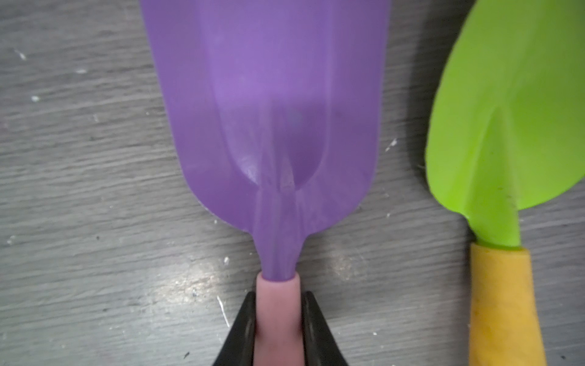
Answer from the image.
The spot at (424, 60) is at a depth of 78 millimeters.
Going straight from the spot at (140, 47) to the spot at (215, 347) covers 126 millimeters.
Between the spot at (363, 330) and the spot at (494, 132), the one more in the foreground is the spot at (494, 132).
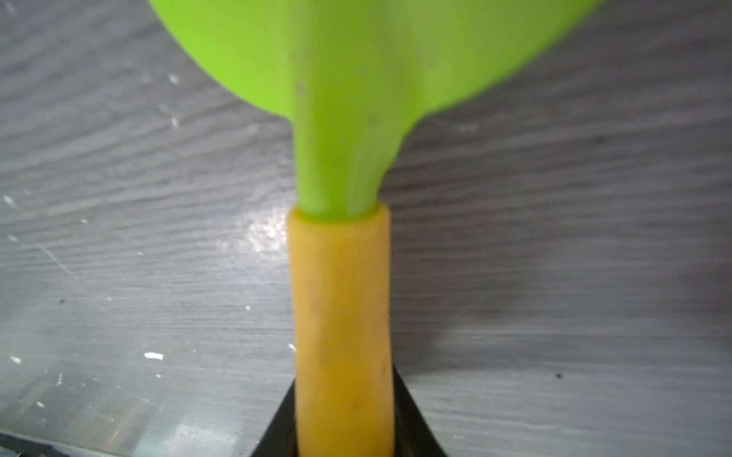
The spot at (206, 373) is at a depth of 125 millimeters.
Going straight from the spot at (206, 373) to the spot at (442, 383) covers 110 millimeters.
Between the spot at (623, 99) and the spot at (570, 420), the one more in the foreground is the spot at (623, 99).
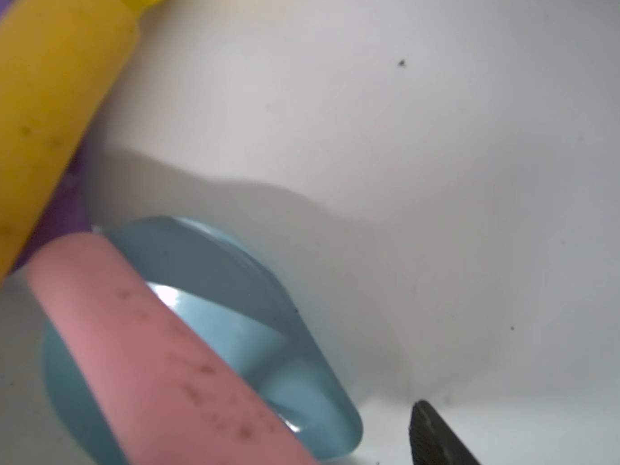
The spot at (320, 62) is at a depth of 76 millimeters.
Going straight from the spot at (405, 71) to the spot at (535, 332) covers 86 millimeters.
Between the spot at (526, 162) and the spot at (574, 458), the one more in the foreground is the spot at (526, 162).
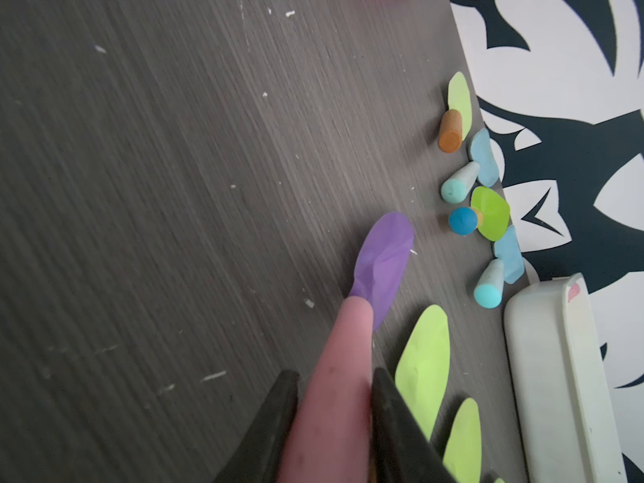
The spot at (175, 335) is at a depth of 109 millimeters.
Going straight from the spot at (580, 443) to the spot at (67, 16) covers 504 millimeters.
Between the spot at (90, 412) and the spot at (178, 84), the one more in the foreground is the spot at (90, 412).
